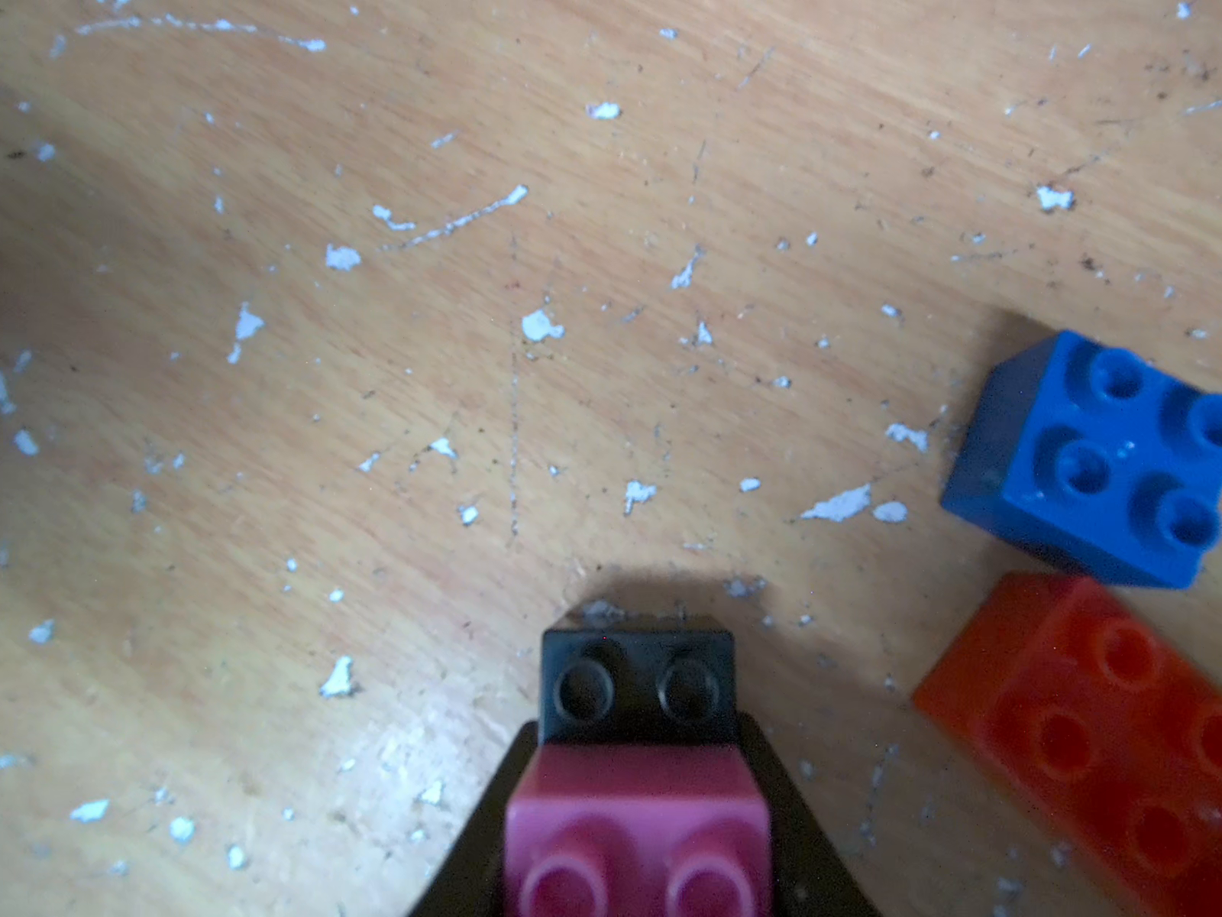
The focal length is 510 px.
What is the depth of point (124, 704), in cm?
10.4
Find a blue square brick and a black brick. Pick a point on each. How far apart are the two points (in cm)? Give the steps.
Blue square brick: pixel (1102, 461), depth ≈ 8.2 cm
Black brick: pixel (638, 688), depth ≈ 8.1 cm
Offset across the image ≈ 8.1 cm
Depth offset = 8.2 - 8.1 = 0.1 cm
Straight-line distance = sqrt(offset across the image^2 + depth offset^2) = sqrt(8.1^2 + 0.1^2) = 8.1 cm
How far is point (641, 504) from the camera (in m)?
0.11
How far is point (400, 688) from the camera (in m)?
0.10
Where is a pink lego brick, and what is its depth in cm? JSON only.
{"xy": [635, 833], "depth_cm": 6.3}
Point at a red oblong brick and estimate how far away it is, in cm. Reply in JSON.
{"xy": [1151, 763], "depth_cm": 7.7}
